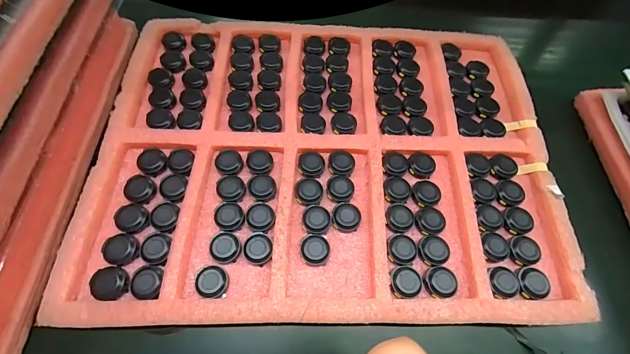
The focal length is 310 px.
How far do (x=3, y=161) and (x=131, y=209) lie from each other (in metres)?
0.101

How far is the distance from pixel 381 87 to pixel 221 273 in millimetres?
288

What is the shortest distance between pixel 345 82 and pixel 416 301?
26.6 cm

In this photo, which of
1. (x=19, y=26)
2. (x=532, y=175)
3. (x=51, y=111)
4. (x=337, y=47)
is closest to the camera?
(x=19, y=26)

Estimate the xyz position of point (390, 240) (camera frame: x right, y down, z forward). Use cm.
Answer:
(7.6, 6.4, 31.1)

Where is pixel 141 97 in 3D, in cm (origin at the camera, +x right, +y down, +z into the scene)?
(-20.8, -9.5, 37.1)

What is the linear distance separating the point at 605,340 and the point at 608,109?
0.266m

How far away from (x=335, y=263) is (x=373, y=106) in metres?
0.194

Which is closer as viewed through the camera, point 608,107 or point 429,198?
point 429,198

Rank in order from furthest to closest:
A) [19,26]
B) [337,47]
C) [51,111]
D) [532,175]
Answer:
[337,47]
[532,175]
[51,111]
[19,26]

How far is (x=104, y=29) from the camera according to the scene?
1.165 feet

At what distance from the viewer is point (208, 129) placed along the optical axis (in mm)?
351

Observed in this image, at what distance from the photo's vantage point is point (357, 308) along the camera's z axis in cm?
27.6

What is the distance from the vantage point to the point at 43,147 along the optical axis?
0.925ft

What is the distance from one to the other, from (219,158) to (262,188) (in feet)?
0.196

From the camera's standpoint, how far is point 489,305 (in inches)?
11.17

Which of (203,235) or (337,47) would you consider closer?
(203,235)

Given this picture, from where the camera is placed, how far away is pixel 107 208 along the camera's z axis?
0.315 metres

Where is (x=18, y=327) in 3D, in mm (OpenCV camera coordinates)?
(-253, 128, 263)

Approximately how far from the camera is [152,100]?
363 mm

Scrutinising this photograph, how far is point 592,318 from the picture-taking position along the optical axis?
0.283 metres

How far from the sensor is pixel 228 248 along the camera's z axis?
296 mm
